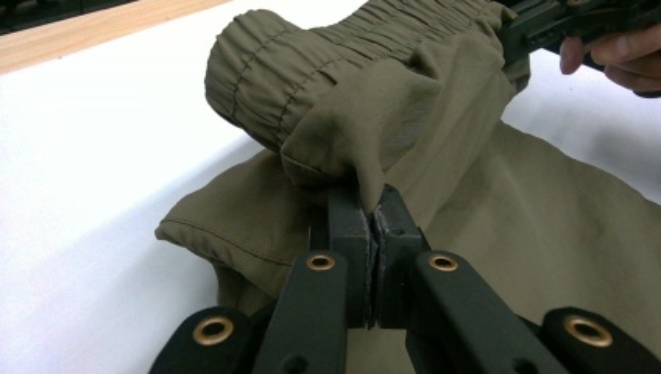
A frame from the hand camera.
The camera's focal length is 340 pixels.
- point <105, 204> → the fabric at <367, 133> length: 17 cm
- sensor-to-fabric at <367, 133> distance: 10 cm
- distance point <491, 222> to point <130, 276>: 20 cm
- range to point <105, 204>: 19 cm
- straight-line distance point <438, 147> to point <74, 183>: 21 cm
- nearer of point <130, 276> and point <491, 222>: point <130, 276>
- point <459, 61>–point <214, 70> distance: 12 cm
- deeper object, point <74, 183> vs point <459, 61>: point <74, 183>
